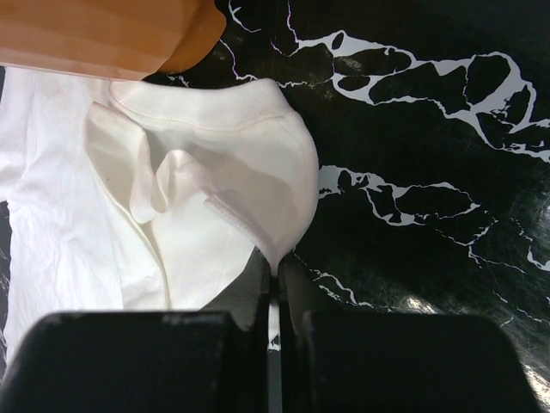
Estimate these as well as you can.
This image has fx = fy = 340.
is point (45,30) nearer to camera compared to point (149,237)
Yes.

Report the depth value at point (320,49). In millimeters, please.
153 mm.

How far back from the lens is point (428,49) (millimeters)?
128 mm.

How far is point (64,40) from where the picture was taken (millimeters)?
129 mm.

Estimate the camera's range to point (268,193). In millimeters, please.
169 mm.

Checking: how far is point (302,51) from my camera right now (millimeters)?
159 mm.

